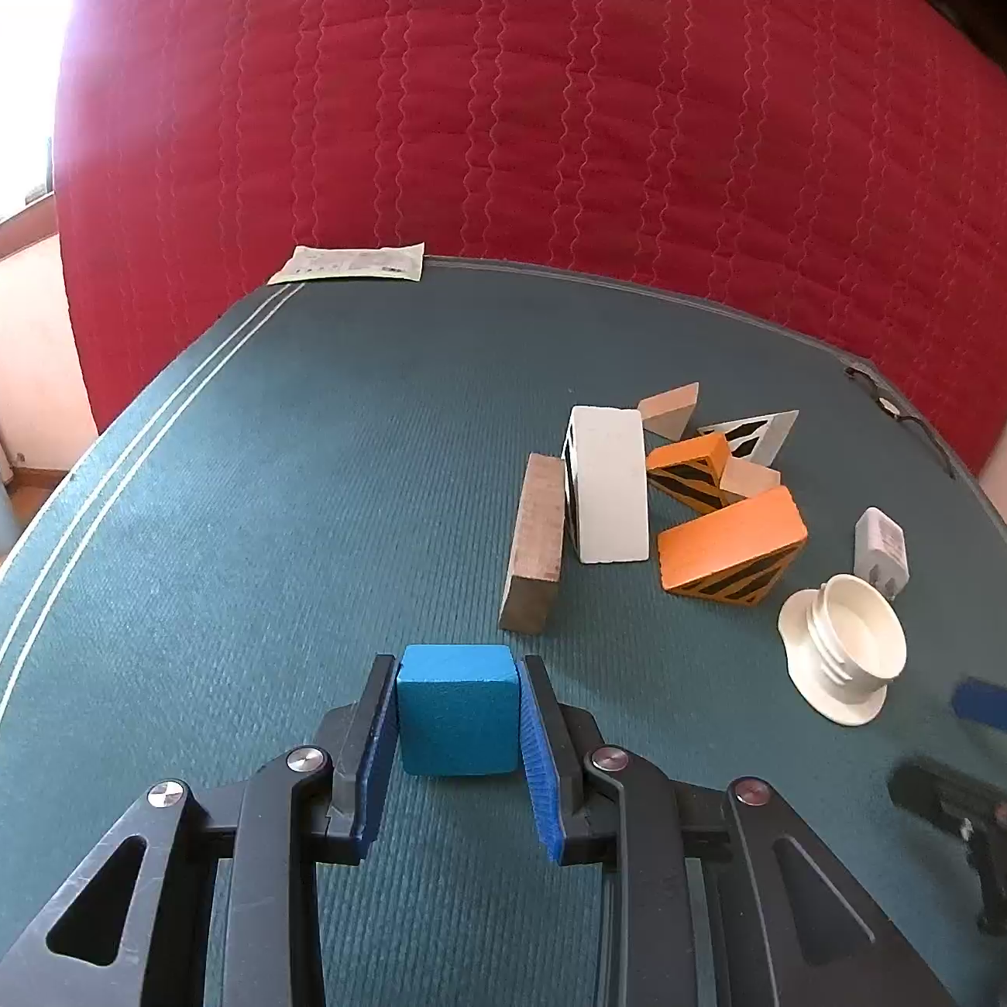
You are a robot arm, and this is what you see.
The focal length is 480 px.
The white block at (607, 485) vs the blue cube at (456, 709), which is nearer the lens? The blue cube sits closer.
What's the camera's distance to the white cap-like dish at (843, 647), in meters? That's 0.125 meters.
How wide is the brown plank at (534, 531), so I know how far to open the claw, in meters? Around 0.015 meters, I'd say.
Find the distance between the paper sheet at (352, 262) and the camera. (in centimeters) It's about 40.5 centimeters away.
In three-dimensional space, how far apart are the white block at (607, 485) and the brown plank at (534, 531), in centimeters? Approximately 4.6 centimeters.
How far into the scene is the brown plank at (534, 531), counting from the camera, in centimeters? 14.6 centimeters from the camera.
